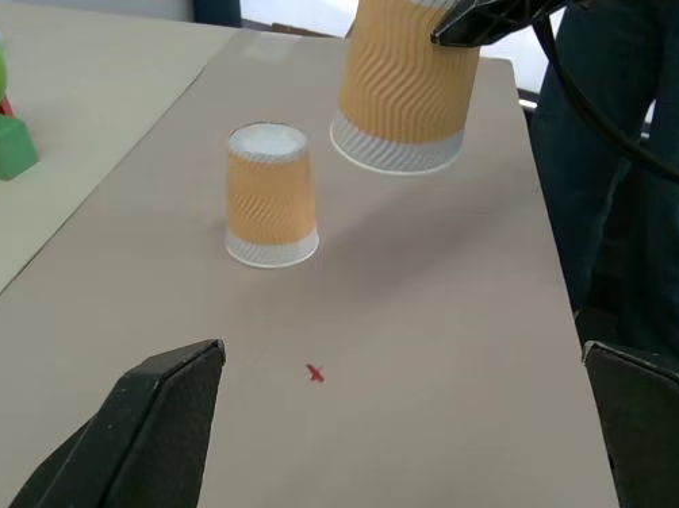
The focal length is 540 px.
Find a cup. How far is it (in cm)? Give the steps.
Position in the image: (272, 233)
Opposite edges: (272, 123), (272, 268)
Span in the image = 268 - 123 = 145 px
Actual span ≈ 10.0 cm
Depth = focal length · actual span / span in the image = 540 · 10.0 / 145 = 37.2 cm
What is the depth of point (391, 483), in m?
0.271
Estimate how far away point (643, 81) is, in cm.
84.7
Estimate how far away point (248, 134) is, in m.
0.358
